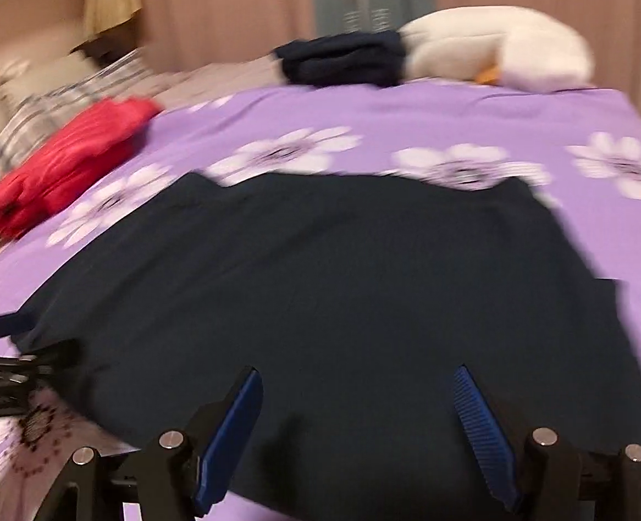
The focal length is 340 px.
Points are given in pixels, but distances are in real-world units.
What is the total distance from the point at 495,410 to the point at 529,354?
9.5 cm

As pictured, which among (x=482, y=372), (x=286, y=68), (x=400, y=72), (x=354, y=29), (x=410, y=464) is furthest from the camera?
(x=354, y=29)

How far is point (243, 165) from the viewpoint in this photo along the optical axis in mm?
532

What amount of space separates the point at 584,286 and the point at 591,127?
55.3 centimetres

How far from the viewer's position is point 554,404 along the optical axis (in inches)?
4.83

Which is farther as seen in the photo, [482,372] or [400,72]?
[400,72]

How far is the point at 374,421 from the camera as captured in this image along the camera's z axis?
14.9 centimetres

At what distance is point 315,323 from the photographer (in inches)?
7.86

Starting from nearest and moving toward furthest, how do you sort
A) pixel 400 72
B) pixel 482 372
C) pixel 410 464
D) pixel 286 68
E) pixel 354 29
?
pixel 410 464 → pixel 482 372 → pixel 400 72 → pixel 286 68 → pixel 354 29

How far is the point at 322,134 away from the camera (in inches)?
23.45

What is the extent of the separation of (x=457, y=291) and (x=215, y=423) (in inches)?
6.46

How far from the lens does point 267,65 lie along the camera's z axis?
1100mm

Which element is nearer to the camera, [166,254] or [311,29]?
[166,254]

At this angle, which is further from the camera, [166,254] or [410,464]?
[166,254]

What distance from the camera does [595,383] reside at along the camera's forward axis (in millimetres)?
121

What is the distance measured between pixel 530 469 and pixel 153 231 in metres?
0.374

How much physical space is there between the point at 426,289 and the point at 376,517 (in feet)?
0.449

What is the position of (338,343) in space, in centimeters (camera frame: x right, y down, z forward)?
(1.0, 4.7, 18.6)

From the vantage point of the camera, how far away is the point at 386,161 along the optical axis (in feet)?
1.489

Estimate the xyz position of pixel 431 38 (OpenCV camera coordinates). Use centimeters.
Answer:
(24.2, -53.3, 64.3)

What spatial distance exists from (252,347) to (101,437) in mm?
136

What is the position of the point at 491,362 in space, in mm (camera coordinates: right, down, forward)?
(87, 52, 152)

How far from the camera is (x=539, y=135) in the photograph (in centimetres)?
49.0
